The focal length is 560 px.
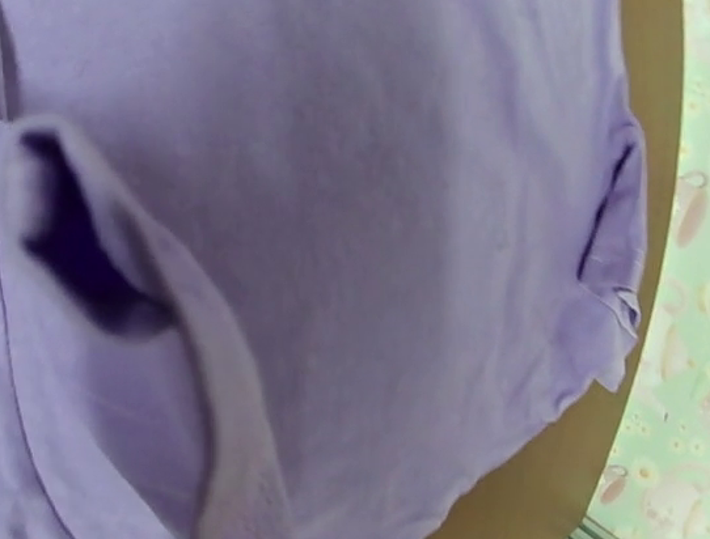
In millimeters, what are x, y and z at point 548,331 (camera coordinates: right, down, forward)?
(108, 34, 294)

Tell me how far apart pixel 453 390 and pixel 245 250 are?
0.461 feet

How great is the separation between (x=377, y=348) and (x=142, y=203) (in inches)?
4.32

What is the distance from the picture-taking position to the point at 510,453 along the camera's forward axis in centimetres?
32.6

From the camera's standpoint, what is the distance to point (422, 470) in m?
0.27

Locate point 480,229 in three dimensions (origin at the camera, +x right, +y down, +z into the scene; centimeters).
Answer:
(5.1, -1.6, 22.1)

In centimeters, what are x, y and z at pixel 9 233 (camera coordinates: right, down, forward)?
(-7.7, -0.9, 10.6)

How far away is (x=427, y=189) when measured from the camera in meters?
0.19

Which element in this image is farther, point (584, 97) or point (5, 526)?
point (584, 97)

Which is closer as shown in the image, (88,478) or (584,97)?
(88,478)

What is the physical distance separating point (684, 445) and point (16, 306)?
1.804 feet

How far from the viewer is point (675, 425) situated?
17.68 inches

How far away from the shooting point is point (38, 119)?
10.5 cm

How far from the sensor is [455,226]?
21.0cm

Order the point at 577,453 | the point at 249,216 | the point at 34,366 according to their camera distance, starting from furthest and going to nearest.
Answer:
the point at 577,453 → the point at 249,216 → the point at 34,366

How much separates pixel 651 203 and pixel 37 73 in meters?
0.36

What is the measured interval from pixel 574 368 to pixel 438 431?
0.11 m

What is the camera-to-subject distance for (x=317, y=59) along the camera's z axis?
0.15 metres

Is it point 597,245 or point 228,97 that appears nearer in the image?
point 228,97

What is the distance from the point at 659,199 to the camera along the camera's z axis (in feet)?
1.14

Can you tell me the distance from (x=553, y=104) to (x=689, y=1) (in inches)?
9.08

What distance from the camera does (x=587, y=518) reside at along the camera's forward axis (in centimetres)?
56.5

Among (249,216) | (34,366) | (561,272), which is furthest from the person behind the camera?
(561,272)
